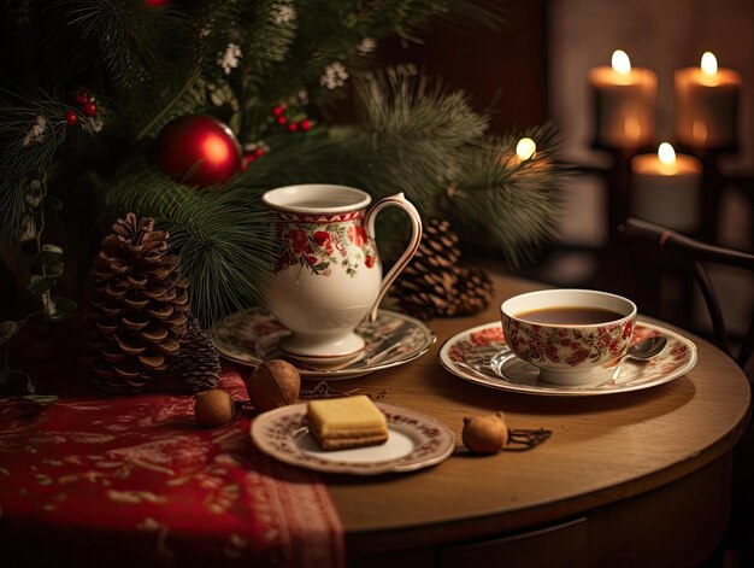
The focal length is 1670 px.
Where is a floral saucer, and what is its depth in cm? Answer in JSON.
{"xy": [523, 376], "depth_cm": 106.7}
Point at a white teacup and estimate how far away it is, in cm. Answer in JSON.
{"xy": [329, 268], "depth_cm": 108.0}
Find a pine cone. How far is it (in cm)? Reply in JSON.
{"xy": [134, 306], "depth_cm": 103.7}
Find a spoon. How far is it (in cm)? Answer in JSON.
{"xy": [641, 352], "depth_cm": 109.0}
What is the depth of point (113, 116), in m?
1.162
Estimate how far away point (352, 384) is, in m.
1.076
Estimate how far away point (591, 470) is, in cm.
93.6
